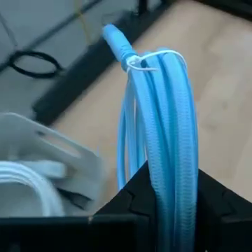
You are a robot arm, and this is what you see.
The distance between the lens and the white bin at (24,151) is 10.7 inches.
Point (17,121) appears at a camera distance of 9.7 inches.
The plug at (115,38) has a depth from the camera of 4.7 inches.
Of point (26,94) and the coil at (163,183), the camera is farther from point (26,94).
